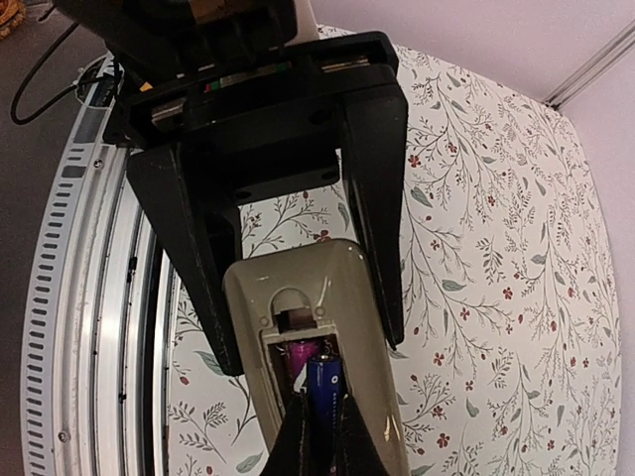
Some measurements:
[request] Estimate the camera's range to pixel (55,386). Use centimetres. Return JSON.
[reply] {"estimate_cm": 22}
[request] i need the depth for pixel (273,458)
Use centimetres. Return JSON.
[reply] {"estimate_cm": 6}
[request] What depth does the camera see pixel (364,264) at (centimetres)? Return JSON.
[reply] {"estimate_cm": 10}
